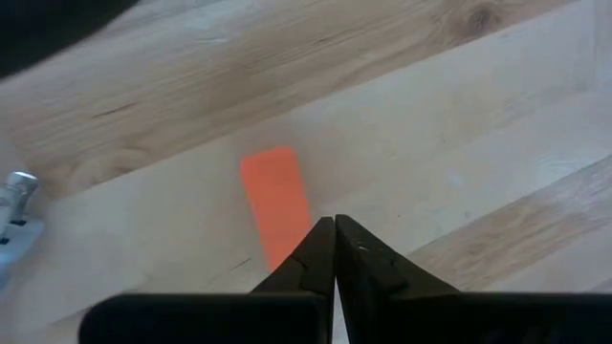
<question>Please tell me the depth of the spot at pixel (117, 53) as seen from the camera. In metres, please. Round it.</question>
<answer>I'd estimate 0.10 m.</answer>
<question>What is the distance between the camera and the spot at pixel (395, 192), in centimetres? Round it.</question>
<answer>It's about 15 cm away.</answer>
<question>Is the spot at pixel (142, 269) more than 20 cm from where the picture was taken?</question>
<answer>No</answer>
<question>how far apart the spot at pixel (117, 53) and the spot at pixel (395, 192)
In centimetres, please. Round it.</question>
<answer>Around 12 cm, point to point.</answer>
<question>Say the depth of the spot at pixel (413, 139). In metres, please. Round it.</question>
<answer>I'd estimate 0.14 m.</answer>
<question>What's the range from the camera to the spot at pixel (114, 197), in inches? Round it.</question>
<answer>Its depth is about 4 in.</answer>
